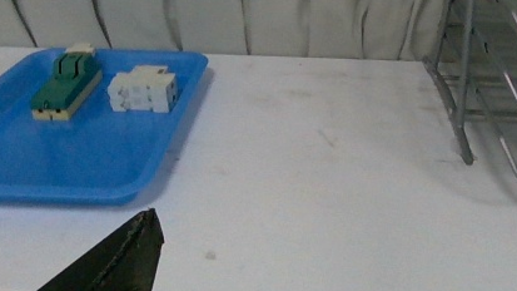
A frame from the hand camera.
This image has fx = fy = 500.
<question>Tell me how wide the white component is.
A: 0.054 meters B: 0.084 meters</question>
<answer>B</answer>
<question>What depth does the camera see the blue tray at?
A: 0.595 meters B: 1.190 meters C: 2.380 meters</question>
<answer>A</answer>
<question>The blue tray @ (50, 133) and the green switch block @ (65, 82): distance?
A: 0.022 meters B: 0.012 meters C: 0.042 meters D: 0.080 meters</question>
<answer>D</answer>
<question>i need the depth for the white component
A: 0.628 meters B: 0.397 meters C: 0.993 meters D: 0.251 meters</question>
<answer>A</answer>
